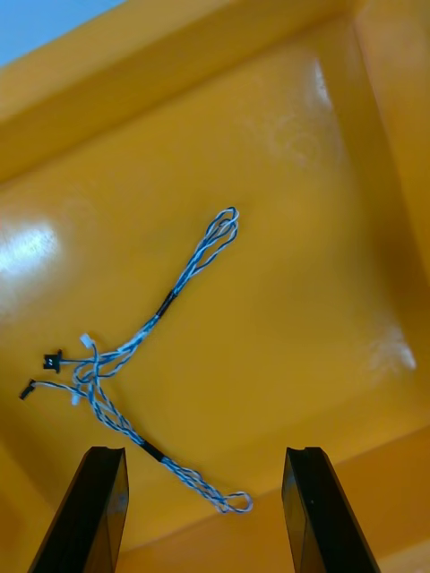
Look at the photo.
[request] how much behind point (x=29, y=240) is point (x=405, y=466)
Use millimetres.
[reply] 41
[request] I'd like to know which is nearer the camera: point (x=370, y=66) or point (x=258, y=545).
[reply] point (x=370, y=66)
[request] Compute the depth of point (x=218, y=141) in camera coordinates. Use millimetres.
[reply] 197
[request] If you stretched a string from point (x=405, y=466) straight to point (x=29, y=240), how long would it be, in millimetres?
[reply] 290
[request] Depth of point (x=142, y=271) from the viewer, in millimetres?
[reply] 213
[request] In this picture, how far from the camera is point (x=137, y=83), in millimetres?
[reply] 160
